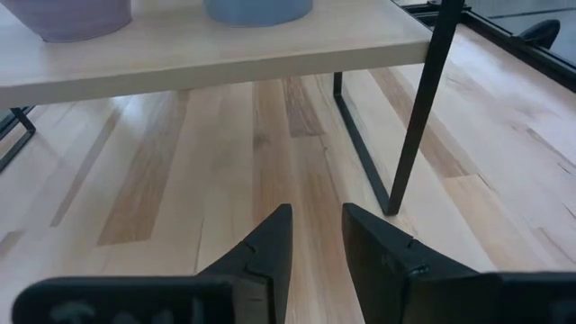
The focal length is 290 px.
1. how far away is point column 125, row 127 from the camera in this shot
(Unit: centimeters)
Point column 125, row 127 sits about 37 cm away.
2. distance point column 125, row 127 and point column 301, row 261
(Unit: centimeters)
Around 29 cm, point to point.
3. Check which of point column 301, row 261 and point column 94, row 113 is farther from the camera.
Point column 94, row 113.
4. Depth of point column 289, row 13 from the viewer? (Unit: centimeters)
It's roughly 18 cm from the lens.
